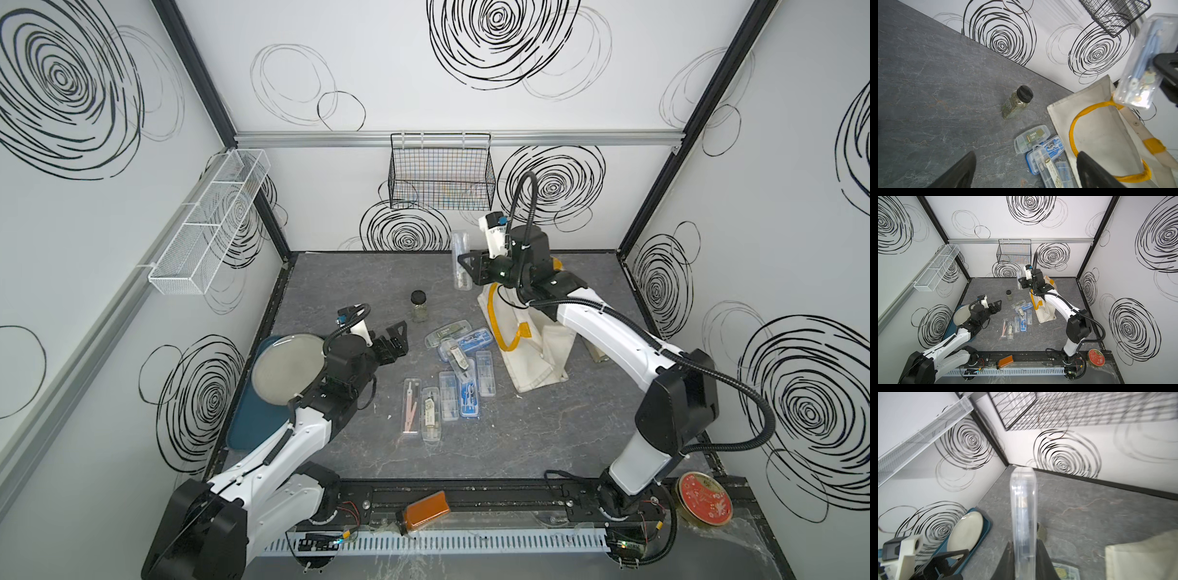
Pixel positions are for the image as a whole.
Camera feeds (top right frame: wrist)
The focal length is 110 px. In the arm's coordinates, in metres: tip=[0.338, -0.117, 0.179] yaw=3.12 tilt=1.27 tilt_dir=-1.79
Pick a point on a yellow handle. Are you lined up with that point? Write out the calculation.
Yellow handle: pixel (1070, 131)
Where the gripper would land if lowered vertically: (977, 178)
Offset right in the picture ≈ 0.251 m
Offset up in the picture ≈ 0.127 m
Picture right, in the arm's axes = (cos(yaw), sin(yaw)) = (cos(3.12), sin(3.12)) = (-1.000, 0.022)
Picture up, in the arm's axes = (-sin(yaw), cos(yaw)) = (-0.022, -1.000)
Move = offset right × picture right + offset up × picture up = 0.251 × (-1.000, 0.022) + 0.127 × (-0.022, -1.000) = (-0.254, -0.121) m
Target = tip + move = (0.338, -0.117) + (-0.254, -0.121) = (0.084, -0.238) m
Distance to move = √((-0.254)² + (-0.121)²) = 0.281 m
Lined up (within 0.02 m)? 0.281 ≥ 0.02, so no
